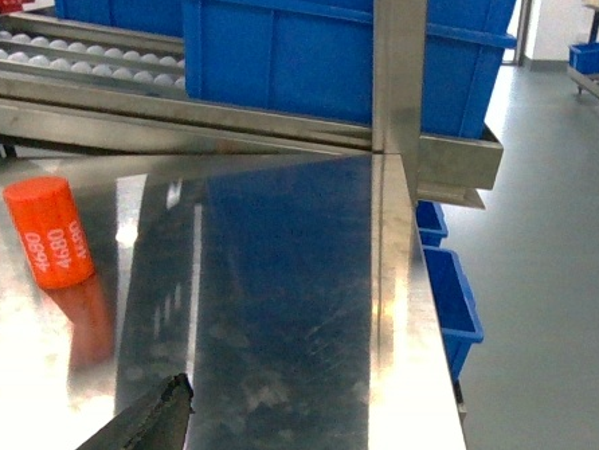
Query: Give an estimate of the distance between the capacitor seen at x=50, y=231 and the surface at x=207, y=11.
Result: Approx. 46.3 cm
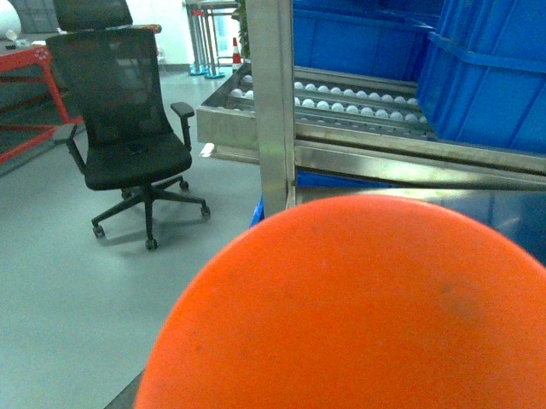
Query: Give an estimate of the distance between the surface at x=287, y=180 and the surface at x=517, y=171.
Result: Approx. 43.6 cm
